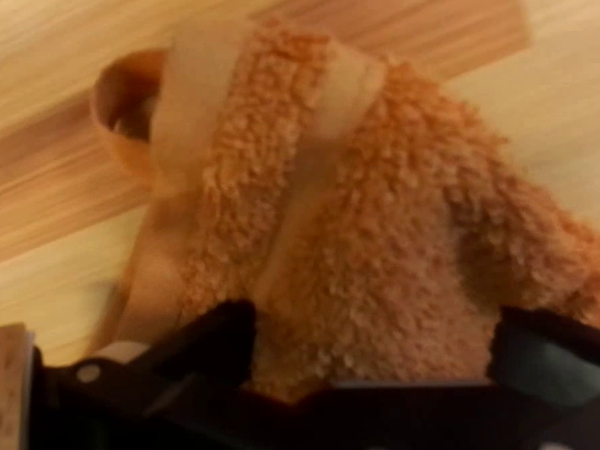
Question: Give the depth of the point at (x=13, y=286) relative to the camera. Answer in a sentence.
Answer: The distance from the camera to the point at (x=13, y=286) is 12.9 cm.

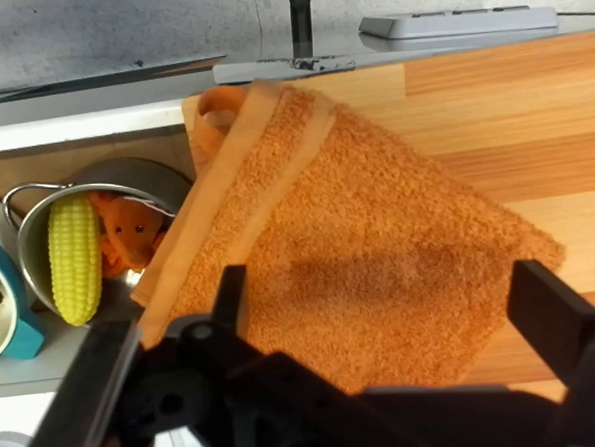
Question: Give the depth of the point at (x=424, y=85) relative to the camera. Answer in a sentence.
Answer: The distance from the camera to the point at (x=424, y=85) is 22.3 cm.

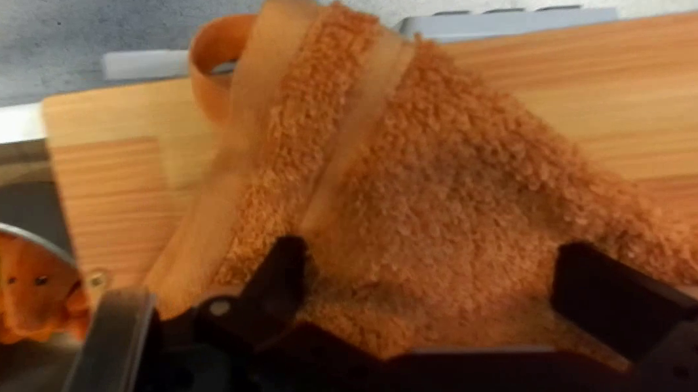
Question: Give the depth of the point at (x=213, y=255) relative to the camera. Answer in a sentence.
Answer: The distance from the camera to the point at (x=213, y=255) is 13.9 cm.

